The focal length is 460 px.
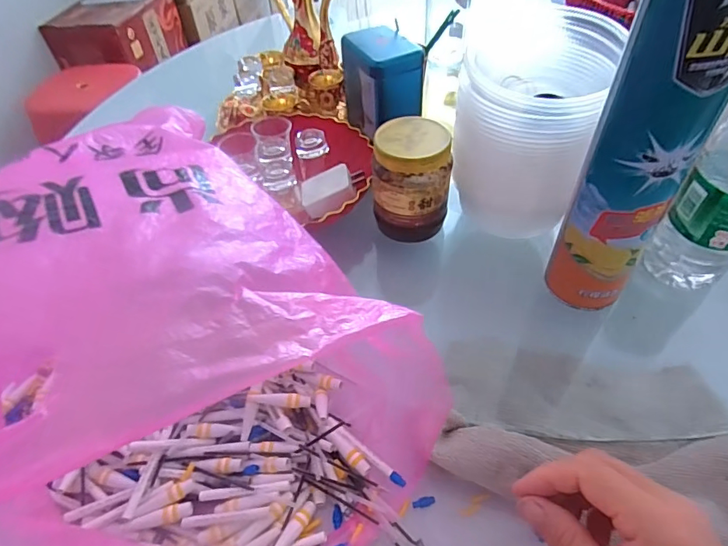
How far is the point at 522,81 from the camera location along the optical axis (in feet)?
1.420

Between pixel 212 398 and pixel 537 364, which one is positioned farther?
pixel 537 364

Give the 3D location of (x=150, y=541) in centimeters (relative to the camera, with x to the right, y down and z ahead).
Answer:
(-14.6, 18.4, 31.9)

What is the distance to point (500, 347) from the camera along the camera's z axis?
41.0 centimetres

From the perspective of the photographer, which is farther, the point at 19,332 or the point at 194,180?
the point at 194,180

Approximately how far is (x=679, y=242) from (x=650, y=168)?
158 millimetres

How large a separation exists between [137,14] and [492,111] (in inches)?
65.39

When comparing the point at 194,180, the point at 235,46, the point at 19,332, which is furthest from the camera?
the point at 235,46

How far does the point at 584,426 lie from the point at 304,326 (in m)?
0.242

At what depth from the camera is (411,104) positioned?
50.9cm

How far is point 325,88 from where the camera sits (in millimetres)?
621

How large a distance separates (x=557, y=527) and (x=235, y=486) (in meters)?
0.213

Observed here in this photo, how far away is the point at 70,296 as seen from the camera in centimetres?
22.3

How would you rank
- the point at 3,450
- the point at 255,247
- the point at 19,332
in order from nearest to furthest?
the point at 3,450, the point at 19,332, the point at 255,247

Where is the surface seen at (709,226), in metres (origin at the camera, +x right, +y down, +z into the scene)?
(0.272, -0.036, 0.366)

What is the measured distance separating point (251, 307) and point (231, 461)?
0.174 meters

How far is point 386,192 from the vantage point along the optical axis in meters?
0.433

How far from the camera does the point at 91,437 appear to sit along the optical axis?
0.180 meters

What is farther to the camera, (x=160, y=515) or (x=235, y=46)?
(x=235, y=46)

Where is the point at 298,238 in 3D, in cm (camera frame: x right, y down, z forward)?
(-4.6, -2.4, 32.7)

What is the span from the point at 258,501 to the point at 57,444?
0.580ft

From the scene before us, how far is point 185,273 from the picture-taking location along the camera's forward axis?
0.753 ft

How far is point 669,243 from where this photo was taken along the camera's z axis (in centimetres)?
41.5
